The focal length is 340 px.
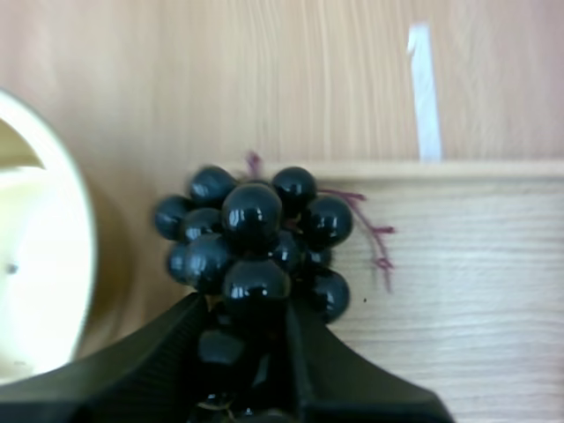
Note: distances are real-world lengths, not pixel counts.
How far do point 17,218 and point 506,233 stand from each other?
27.2 cm

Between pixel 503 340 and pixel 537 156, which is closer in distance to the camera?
pixel 503 340

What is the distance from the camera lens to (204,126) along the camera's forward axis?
204 millimetres

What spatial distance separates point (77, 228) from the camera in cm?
12.0

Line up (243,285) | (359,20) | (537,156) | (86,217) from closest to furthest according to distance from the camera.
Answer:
(243,285) < (86,217) < (537,156) < (359,20)

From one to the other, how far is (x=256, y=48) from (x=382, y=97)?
83mm

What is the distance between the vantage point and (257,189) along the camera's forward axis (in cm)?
11.2

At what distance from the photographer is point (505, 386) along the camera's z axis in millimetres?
164

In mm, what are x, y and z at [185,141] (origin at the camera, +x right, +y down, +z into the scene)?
(-59, -44, 203)

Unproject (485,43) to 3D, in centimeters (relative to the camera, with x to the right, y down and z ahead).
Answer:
(12.1, -10.3, 20.3)

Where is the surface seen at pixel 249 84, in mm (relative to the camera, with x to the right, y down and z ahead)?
(-21, -80, 207)

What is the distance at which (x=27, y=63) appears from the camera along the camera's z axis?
0.22 m

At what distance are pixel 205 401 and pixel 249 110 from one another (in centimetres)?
15.7

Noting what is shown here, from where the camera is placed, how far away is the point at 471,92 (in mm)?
199

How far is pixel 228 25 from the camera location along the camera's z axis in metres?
0.21

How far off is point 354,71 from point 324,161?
2.34 inches

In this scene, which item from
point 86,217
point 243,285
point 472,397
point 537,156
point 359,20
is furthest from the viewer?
point 359,20

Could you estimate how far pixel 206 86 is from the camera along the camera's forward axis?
0.21 meters

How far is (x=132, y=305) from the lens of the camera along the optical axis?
188mm

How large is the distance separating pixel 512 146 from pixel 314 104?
0.12m

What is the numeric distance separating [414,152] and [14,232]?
235 millimetres

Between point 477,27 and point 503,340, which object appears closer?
point 503,340

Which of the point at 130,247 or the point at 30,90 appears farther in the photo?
the point at 30,90
